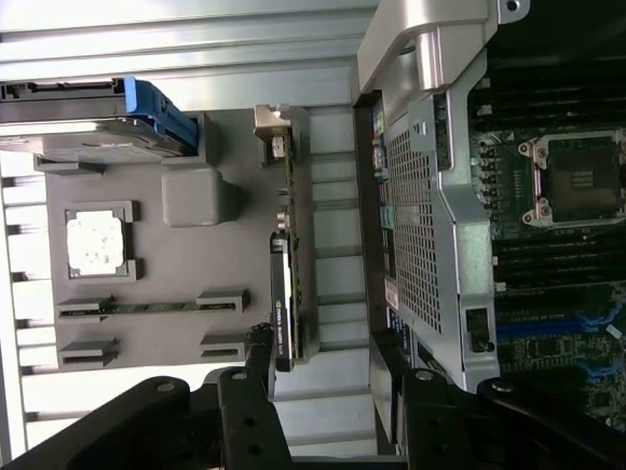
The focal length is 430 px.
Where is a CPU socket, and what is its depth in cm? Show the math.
Location: (584, 172)
Edge pixels: (578, 133), (582, 226)
Apparent span = √((582 - 578)² + (226 - 133)²) = 93 px
Physical span ≈ 7.5 cm
Distance = focal length · physical span / apparent span = 430 · 7.5 / 93 = 34.7 cm
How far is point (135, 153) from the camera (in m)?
0.291
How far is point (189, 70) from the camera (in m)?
0.354
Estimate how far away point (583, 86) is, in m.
0.337
